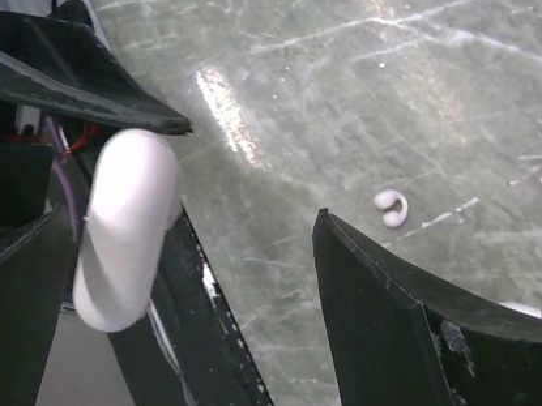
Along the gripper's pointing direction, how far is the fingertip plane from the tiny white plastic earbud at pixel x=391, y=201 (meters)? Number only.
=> 0.143
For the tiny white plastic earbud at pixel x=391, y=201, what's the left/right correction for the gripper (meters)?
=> right 0.142
